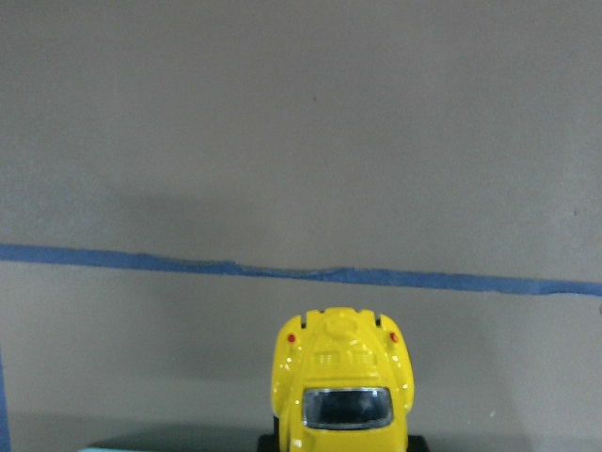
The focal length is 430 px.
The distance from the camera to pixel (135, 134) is 23.5 centimeters.
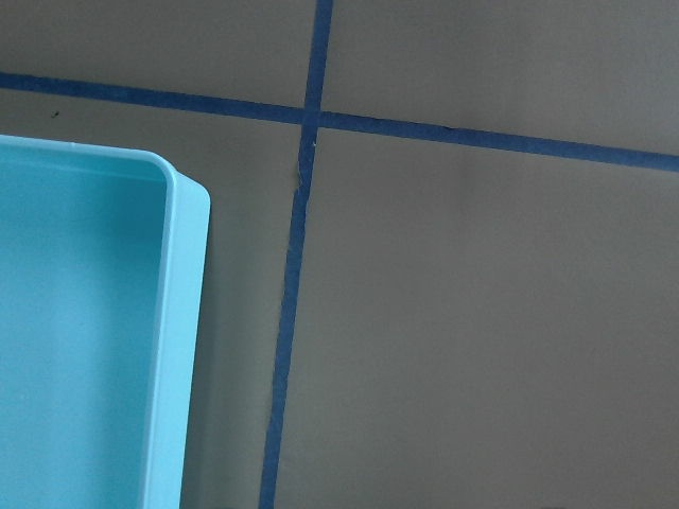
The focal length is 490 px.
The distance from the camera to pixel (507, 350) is 33.3 centimeters.
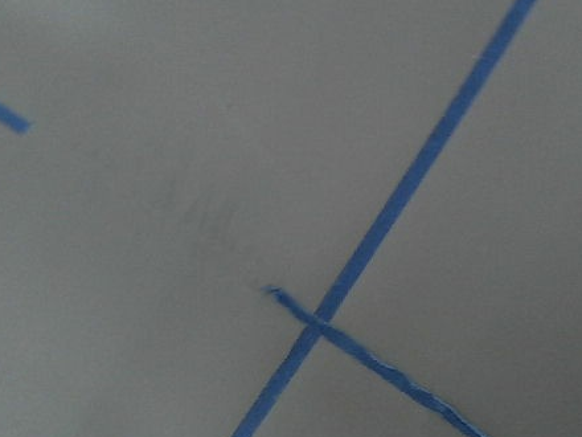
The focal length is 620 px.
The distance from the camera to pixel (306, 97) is 34.7 centimeters.
